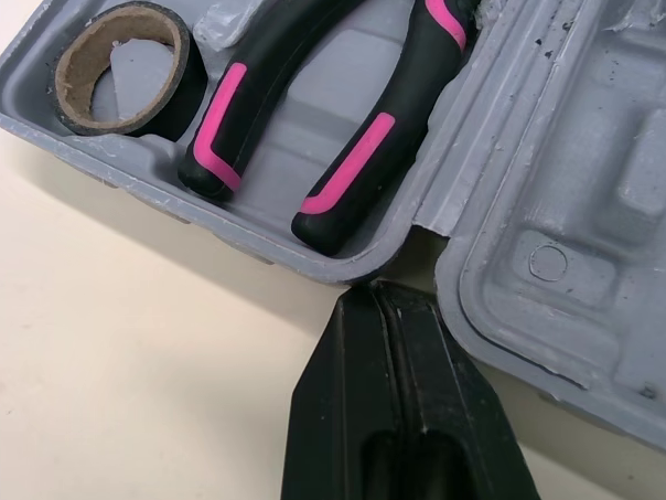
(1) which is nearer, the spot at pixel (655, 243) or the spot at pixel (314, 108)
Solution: The spot at pixel (655, 243)
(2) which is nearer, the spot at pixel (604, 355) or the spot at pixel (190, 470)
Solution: The spot at pixel (604, 355)
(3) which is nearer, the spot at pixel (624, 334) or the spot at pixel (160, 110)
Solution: The spot at pixel (624, 334)
